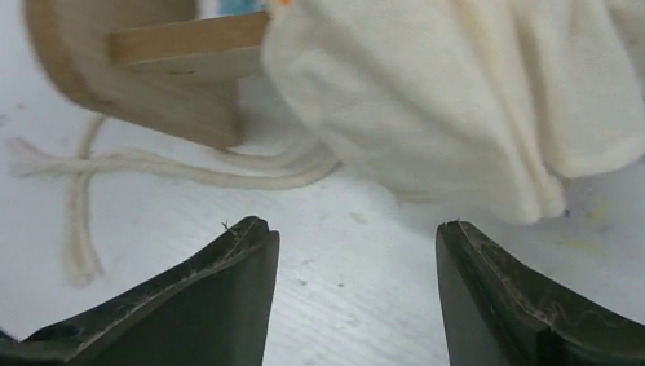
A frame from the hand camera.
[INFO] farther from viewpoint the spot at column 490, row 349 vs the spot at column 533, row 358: The spot at column 490, row 349
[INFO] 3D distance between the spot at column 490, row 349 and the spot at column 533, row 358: 0.9 in
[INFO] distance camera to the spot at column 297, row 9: 6.8 in
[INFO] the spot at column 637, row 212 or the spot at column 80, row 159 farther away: The spot at column 80, row 159
